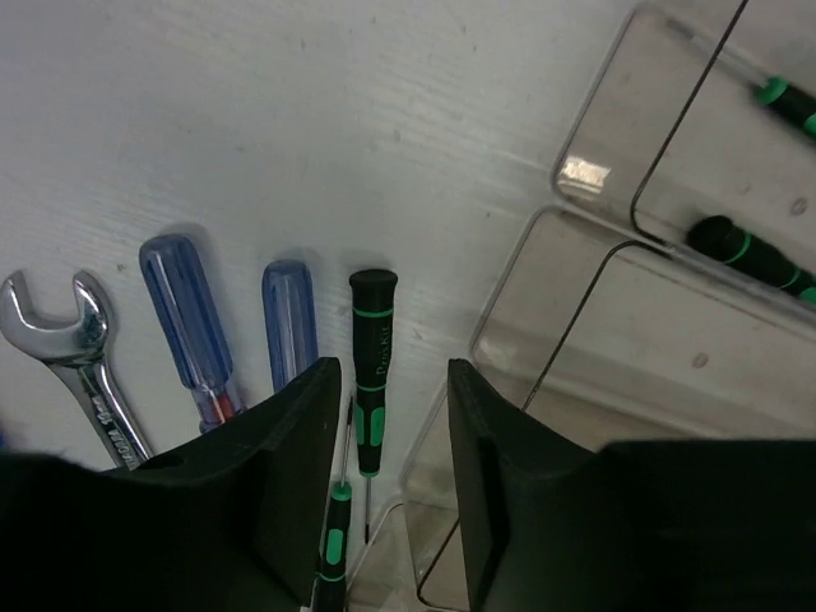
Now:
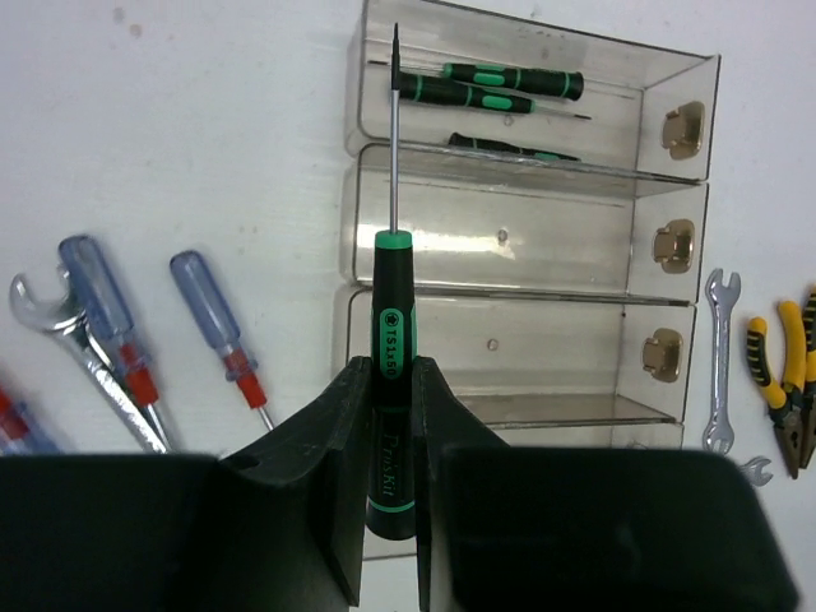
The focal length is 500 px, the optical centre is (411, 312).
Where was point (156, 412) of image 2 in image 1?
hidden
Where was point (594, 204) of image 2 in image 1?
out of view
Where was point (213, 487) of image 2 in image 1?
on the gripper
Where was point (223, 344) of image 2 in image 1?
hidden
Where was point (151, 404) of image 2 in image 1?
hidden
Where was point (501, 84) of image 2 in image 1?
out of view
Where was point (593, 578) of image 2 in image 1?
on the gripper
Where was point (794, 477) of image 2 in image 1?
out of view
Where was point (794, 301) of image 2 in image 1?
out of view
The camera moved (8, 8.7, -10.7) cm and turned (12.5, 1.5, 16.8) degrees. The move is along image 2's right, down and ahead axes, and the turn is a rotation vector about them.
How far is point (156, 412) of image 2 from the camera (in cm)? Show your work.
Same point in image 1: hidden, so can't triangulate
Estimated depth ≈ 29.9 cm
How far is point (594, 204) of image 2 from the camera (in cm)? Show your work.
Same point in image 1: out of view, so can't triangulate
Estimated depth ≈ 35.8 cm
